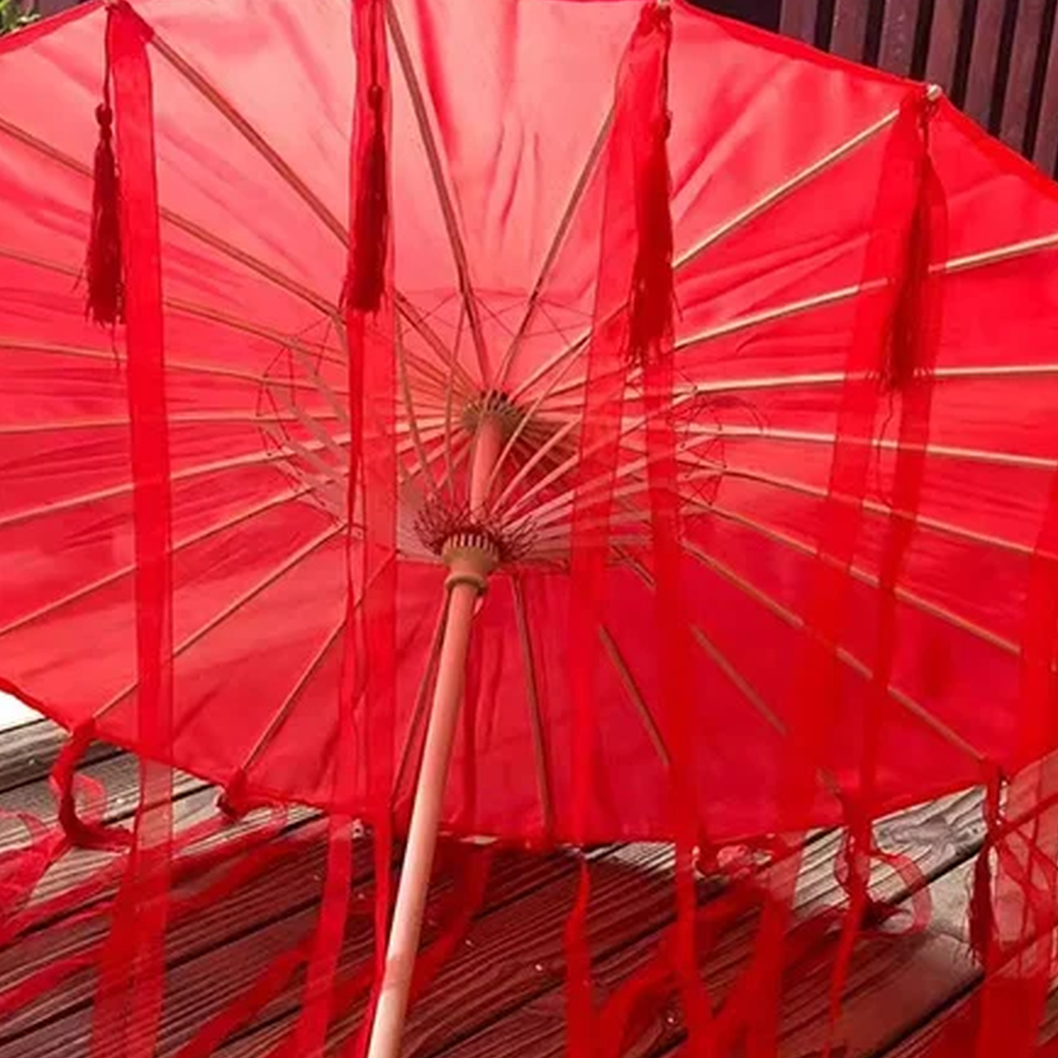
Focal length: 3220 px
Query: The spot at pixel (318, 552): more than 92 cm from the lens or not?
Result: Yes
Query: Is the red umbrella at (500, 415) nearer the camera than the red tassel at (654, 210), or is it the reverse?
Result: red tassel
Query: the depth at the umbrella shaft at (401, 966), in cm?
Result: 182
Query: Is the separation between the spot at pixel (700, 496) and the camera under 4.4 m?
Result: Yes
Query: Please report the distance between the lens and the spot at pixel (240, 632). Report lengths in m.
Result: 2.03
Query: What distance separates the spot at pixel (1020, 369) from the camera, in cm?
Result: 174
